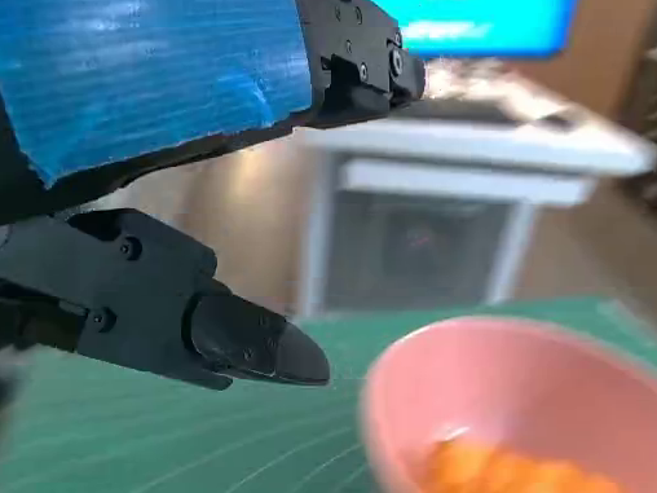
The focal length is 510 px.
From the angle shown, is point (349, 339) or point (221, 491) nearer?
point (221, 491)

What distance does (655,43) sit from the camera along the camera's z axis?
8.969 feet

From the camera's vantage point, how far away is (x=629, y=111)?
114.86 inches

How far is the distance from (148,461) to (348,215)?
0.876 metres

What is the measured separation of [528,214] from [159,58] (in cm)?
114.4

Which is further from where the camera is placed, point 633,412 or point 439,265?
point 439,265

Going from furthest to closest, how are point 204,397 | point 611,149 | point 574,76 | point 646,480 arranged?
point 574,76
point 611,149
point 204,397
point 646,480

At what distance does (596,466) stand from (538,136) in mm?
826

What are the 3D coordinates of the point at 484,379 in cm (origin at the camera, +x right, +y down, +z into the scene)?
(10.6, 9.1, 34.5)

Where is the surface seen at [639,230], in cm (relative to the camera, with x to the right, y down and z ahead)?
(162.5, -8.1, 264.6)

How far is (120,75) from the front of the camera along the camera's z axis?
5.7 centimetres

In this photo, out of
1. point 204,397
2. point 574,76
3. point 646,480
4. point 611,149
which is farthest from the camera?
point 574,76

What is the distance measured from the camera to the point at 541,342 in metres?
0.340

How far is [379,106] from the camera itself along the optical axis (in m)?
0.120

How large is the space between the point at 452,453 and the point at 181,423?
0.189 metres

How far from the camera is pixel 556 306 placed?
572 millimetres

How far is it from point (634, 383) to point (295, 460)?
22.0 cm

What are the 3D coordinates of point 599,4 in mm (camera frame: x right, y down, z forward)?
(1486, -1326, 2798)

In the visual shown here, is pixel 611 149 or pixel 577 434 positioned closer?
pixel 577 434

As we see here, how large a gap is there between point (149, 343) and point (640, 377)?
31.1 centimetres

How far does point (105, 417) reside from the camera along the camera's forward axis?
0.356 meters

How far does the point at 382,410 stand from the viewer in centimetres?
29.7

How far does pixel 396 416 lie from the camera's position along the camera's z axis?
314mm
